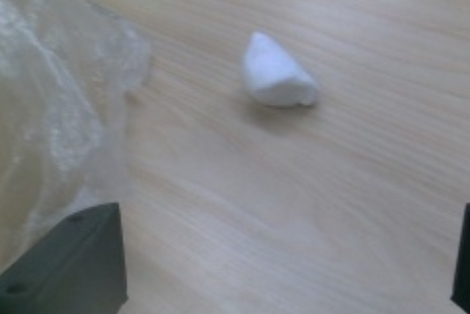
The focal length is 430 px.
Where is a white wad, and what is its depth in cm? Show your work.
Position in the image: (278, 72)
Edges: (247, 51), (301, 106)
Size in the image = sqrt((301 - 247)**2 + (106 - 51)**2) = 77 px
Physical size ~ 4.2 cm
Depth = focal length * physical size / size in the image = 430 * 4.2 / 77 = 23.5 cm
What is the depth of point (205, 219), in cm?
21.6
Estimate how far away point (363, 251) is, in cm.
19.7
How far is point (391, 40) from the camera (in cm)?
27.4
